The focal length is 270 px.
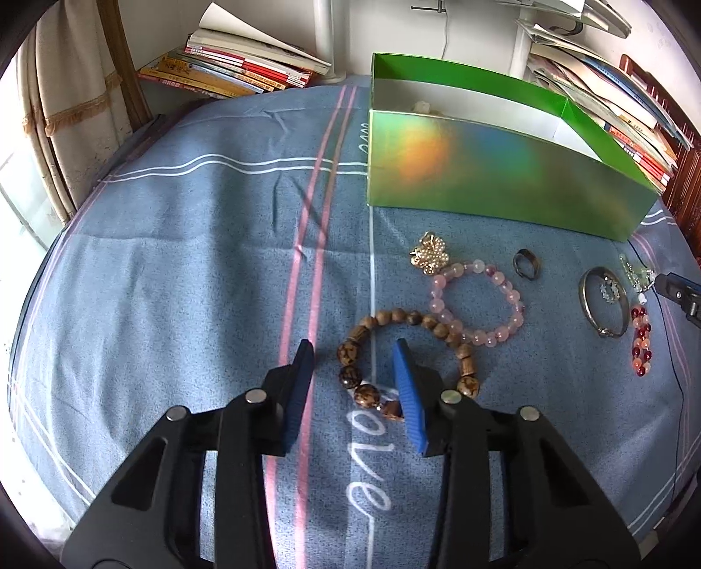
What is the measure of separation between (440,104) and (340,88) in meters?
0.139

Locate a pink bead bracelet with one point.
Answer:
(508, 290)

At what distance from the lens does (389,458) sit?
100 millimetres

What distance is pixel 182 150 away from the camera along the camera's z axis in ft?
0.832

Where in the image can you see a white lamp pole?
(329, 39)

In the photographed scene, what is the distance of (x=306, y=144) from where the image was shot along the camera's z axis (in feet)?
0.768

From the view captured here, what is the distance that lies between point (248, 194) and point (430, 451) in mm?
207

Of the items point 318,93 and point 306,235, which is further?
point 318,93

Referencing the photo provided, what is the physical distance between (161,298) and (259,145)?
0.179m

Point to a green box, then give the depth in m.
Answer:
[495, 174], 0.144 m

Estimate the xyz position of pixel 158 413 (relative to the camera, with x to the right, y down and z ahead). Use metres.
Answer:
(-0.107, 0.076, 0.108)

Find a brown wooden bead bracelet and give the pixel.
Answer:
(407,317)

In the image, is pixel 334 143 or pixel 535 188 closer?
pixel 535 188

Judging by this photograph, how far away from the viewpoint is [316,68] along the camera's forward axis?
0.308 m

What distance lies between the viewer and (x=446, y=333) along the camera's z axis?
13.0 cm

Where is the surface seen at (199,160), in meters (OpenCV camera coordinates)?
(-0.155, -0.121, 0.226)

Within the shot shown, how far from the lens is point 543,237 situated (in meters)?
0.169

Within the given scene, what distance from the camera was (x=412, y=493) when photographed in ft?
0.293

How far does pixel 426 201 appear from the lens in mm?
173

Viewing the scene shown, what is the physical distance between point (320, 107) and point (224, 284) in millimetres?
260

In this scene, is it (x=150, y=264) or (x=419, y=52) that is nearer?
(x=150, y=264)
